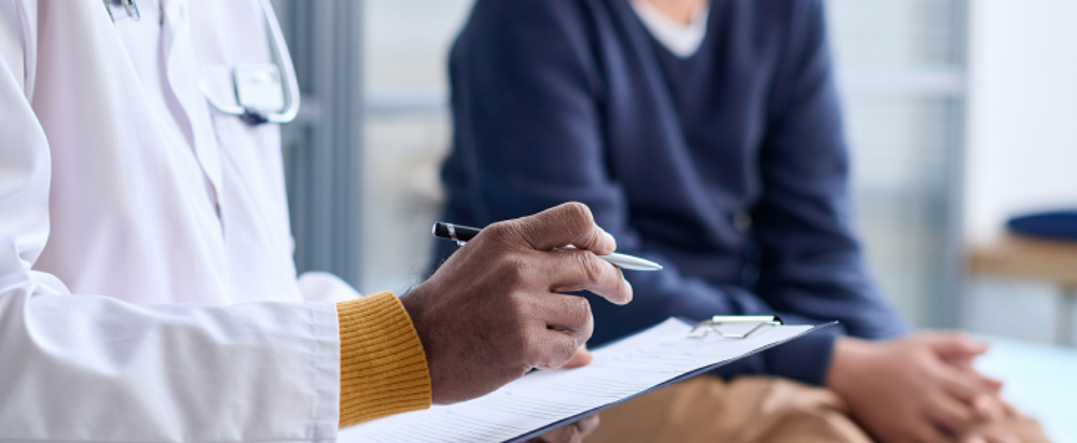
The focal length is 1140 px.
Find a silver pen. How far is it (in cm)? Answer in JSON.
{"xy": [611, 257], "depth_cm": 67.0}
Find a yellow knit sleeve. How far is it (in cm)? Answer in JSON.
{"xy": [379, 361], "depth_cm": 61.7}
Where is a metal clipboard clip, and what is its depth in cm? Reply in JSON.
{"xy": [733, 321], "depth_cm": 75.4}
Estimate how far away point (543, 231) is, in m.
0.623
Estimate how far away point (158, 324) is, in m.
0.589
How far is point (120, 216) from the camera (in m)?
0.660
